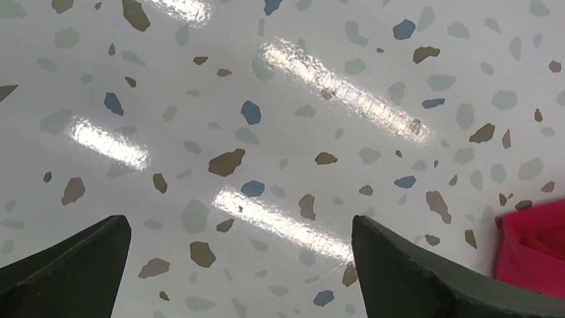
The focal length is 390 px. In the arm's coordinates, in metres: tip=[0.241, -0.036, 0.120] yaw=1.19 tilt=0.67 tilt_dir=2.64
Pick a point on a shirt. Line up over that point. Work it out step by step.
Shirt: at (541, 255)
Spot straight below the gripper: (230, 167)
Error right in the picture ≈ 0.199 m
Error up in the picture ≈ -0.053 m
Picture right, in the arm's axes = (cos(yaw), sin(yaw)) = (cos(1.19), sin(1.19)) = (0.372, 0.928)
Picture up, in the arm's axes = (-sin(yaw), cos(yaw)) = (-0.928, 0.372)
Move = error right × picture right + error up × picture up = 0.199 × (0.372, 0.928) + (-0.053) × (-0.928, 0.372) = (0.123, 0.165) m
New position = tip + move = (0.241, -0.036) + (0.123, 0.165) = (0.364, 0.129) m
Length of the move = √(0.123² + 0.165²) = 0.206 m
Lined up to begin with (within 0.02 m)? 0.206 ≥ 0.02, so no
